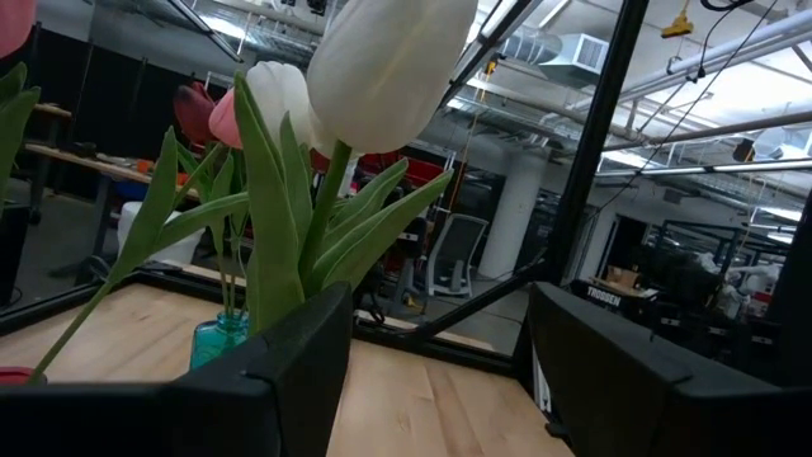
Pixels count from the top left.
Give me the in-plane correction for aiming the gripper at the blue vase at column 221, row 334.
To line the gripper up with the blue vase at column 221, row 334, it should move 21.2 centimeters to the left and 19.7 centimeters down.
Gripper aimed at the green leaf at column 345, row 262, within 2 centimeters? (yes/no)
No
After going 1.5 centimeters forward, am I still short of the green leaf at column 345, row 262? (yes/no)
Yes
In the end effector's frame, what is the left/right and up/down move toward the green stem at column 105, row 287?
In the gripper's own frame, pointing the fingers straight at the green stem at column 105, row 287 calls for a shift of 20.2 centimeters to the left and 6.5 centimeters down.
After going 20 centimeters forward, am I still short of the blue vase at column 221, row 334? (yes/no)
Yes
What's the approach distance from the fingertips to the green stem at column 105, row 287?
The remaining forward travel before the fingers are even with the green stem at column 105, row 287 is 13.2 centimeters.
